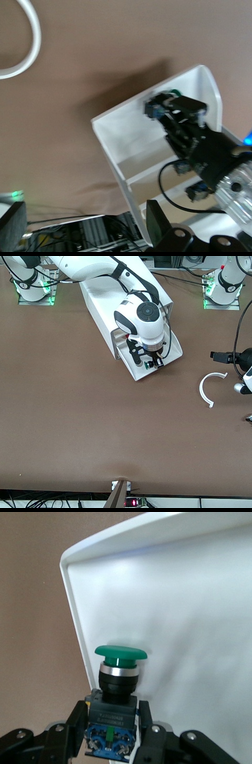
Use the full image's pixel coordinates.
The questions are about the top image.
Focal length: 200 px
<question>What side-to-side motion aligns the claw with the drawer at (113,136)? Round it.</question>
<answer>4 centimeters to the right</answer>
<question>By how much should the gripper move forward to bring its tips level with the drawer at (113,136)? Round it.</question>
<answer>Around 31 centimeters</answer>
